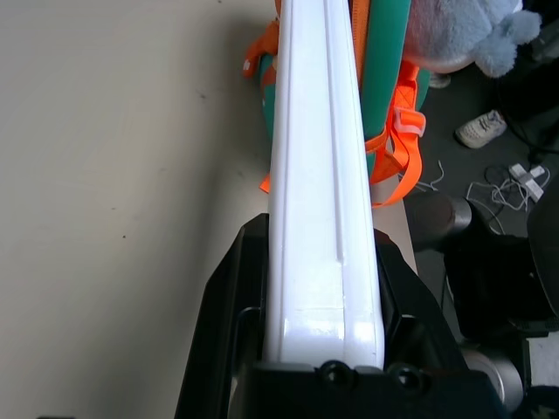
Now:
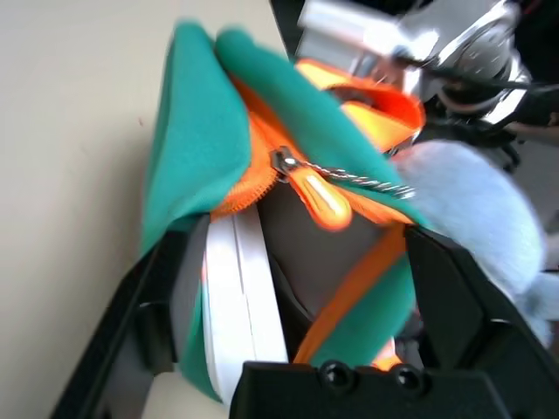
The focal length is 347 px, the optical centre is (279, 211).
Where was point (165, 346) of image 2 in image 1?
on the gripper
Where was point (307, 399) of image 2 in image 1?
on the gripper
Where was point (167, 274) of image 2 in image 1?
on the gripper
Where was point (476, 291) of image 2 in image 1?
on the gripper
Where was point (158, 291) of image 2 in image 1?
on the gripper
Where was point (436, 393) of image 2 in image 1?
on the gripper
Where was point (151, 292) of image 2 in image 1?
on the gripper
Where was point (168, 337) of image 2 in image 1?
on the gripper
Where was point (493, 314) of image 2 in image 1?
on the gripper
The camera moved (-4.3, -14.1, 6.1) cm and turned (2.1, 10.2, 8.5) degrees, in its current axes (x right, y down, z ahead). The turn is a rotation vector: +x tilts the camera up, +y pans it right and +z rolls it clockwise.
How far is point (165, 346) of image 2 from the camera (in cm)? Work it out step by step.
Same point in image 1: it moves with the camera, so can't triangulate
Estimated depth: about 8.1 cm
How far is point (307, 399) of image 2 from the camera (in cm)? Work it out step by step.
Same point in image 1: it moves with the camera, so can't triangulate
Estimated depth: about 5.6 cm
